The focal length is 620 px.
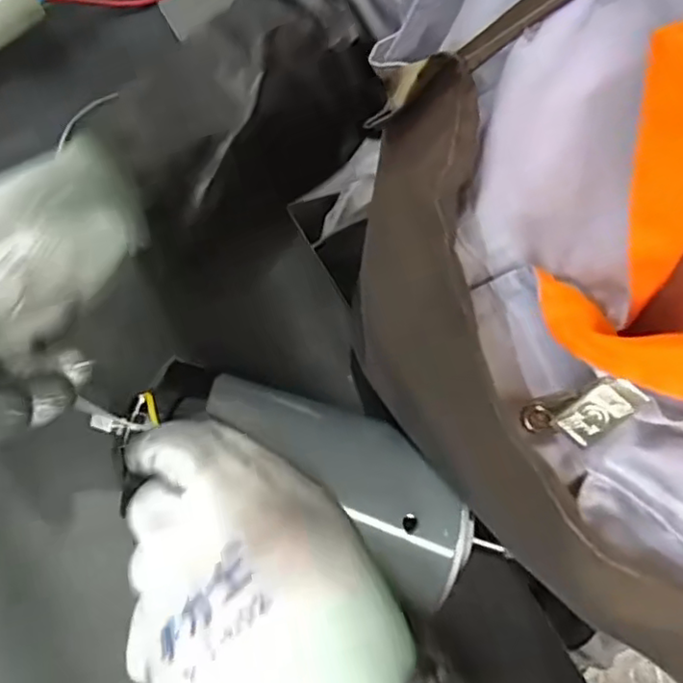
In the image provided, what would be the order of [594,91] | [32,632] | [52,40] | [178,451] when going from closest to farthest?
[594,91]
[178,451]
[32,632]
[52,40]

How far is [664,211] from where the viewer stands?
17.0cm

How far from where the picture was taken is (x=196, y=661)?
0.211 m

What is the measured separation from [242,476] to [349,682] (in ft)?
0.235

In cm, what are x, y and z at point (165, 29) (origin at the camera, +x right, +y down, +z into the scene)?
(-13.1, -23.4, 42.7)

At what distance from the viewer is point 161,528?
0.228m

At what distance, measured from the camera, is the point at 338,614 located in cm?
22.0

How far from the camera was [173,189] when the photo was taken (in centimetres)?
26.0

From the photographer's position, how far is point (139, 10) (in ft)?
1.357

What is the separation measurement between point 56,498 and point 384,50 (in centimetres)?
28.2

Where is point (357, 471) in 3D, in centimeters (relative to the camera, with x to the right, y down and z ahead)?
(0.5, 5.7, 29.9)

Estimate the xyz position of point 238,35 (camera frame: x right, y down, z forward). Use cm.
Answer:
(-5.2, -15.5, 29.4)

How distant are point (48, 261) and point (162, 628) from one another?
137mm

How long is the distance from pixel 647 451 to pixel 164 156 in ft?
0.655

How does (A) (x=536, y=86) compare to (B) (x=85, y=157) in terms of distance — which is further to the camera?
(B) (x=85, y=157)

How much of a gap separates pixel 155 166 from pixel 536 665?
1.062 ft

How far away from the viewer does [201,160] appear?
0.867ft

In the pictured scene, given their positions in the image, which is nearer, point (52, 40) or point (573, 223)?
point (573, 223)

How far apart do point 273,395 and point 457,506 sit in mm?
97

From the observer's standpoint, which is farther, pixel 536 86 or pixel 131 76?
pixel 131 76

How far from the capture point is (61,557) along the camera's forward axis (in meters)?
0.336

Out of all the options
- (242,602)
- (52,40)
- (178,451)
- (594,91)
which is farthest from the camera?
(52,40)

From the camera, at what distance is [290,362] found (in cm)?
37.1
